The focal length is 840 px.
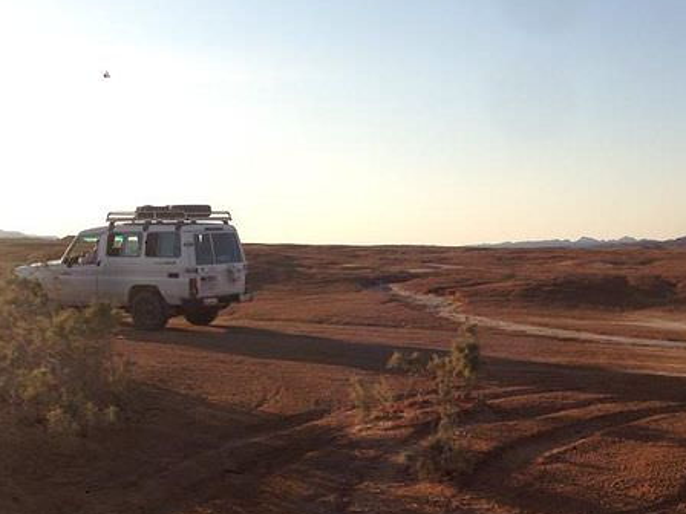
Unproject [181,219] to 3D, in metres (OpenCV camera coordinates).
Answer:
(-3.64, -0.84, 19.33)

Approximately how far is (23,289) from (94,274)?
17.2 ft

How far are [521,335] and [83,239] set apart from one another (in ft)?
37.9

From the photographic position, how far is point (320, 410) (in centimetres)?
1219

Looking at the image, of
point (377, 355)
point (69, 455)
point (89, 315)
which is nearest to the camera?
point (69, 455)

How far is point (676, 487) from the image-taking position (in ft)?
27.2

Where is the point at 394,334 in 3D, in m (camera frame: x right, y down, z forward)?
(1.37, 2.05, 22.10)

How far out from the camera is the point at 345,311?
92.7ft

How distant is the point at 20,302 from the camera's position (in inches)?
543

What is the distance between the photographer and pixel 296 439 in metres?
10.5

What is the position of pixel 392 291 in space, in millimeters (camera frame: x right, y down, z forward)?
(2387, 1650, 39788)

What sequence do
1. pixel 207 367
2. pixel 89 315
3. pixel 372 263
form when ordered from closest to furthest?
1. pixel 89 315
2. pixel 207 367
3. pixel 372 263

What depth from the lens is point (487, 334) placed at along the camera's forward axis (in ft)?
73.6

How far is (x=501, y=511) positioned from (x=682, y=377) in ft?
27.8

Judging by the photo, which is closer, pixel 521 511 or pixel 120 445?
pixel 521 511

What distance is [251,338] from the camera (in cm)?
1937

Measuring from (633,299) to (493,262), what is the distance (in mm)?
34311

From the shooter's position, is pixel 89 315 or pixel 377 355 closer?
pixel 89 315

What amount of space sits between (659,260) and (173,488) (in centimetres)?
6080

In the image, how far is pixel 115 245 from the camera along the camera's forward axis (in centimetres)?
1959

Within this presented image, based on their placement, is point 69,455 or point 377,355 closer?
point 69,455

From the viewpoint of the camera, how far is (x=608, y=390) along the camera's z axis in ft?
43.0

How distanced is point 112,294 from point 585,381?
11096 millimetres
